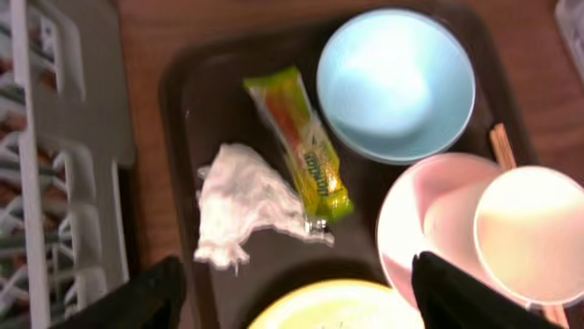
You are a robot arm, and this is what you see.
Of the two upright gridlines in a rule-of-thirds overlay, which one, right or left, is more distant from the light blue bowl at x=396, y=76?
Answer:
left
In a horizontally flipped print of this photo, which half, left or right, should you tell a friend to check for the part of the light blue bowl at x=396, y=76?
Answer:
left
